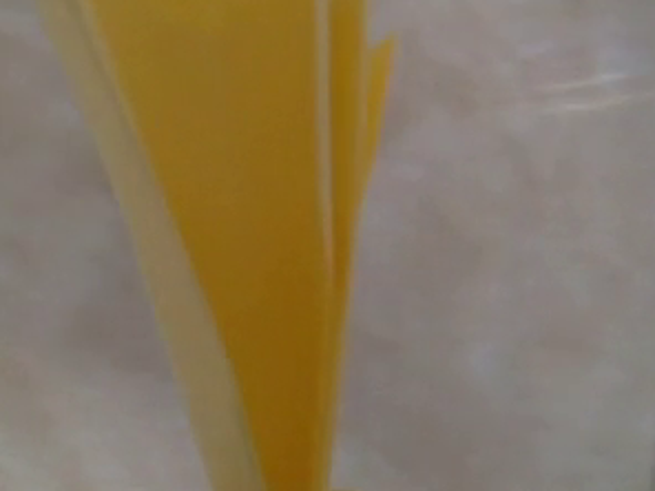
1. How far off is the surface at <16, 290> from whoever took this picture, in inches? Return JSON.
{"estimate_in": 9.9}
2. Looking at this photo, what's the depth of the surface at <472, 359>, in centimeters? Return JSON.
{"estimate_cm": 39.7}
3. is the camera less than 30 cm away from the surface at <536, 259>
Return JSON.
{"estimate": false}
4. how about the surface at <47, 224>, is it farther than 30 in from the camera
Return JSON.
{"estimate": false}
